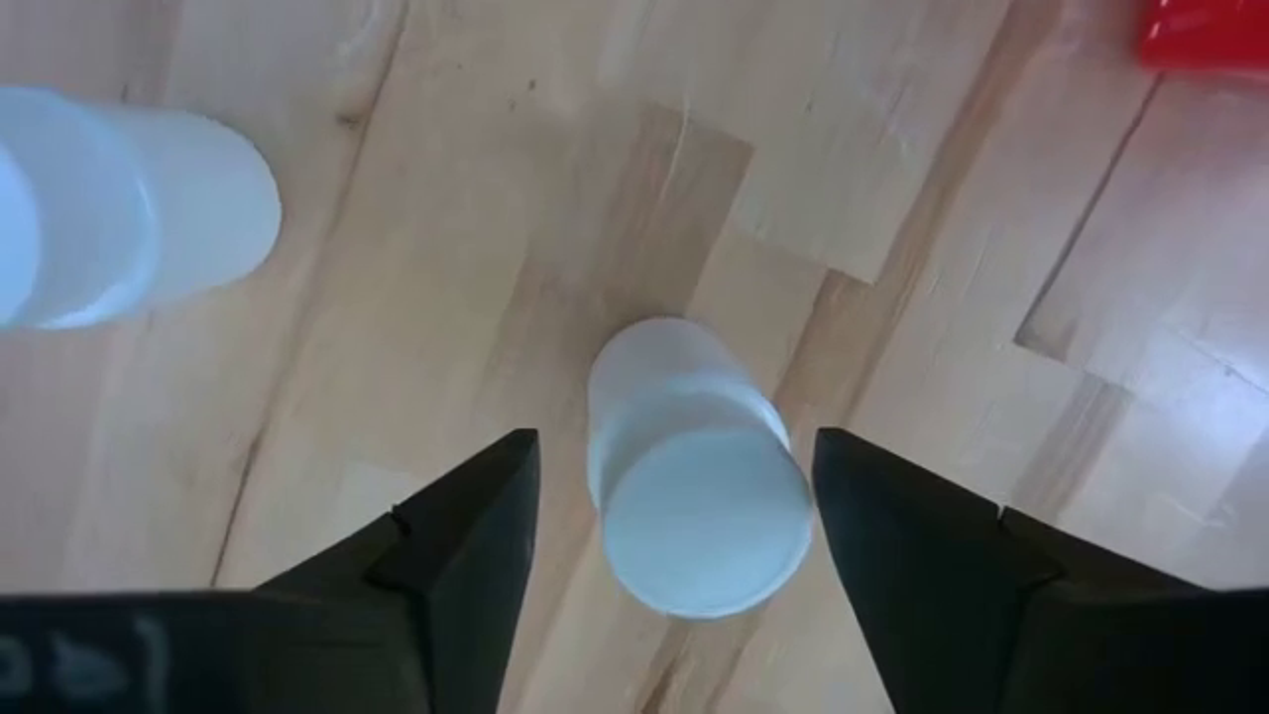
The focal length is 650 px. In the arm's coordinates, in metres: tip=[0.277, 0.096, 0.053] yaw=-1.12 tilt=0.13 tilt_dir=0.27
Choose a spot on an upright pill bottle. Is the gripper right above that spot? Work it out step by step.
Upright pill bottle: at (692, 476)
Spot straight below the gripper: (694, 463)
Gap right in the image ≈ -0.001 m
Gap up in the image ≈ 0.000 m
Image right, in the arm's axes = (cos(yaw), sin(yaw)) = (cos(-1.12), sin(-1.12)) = (0.436, -0.900)
Image up, in the arm's axes = (-sin(yaw), cos(yaw)) = (0.900, 0.436)
Move = gap right × image right + gap up × image up = -0.001 × (0.436, -0.900) + 0.000 × (0.900, 0.436) = (0.000, 0.001) m
Target = tip + move = (0.277, 0.096) + (0.000, 0.001) = (0.277, 0.097) m
Distance to move = √(0.000² + 0.001²) = 0.001 m
Lined up (within 0.02 m)? 0.001 < 0.02, so yes
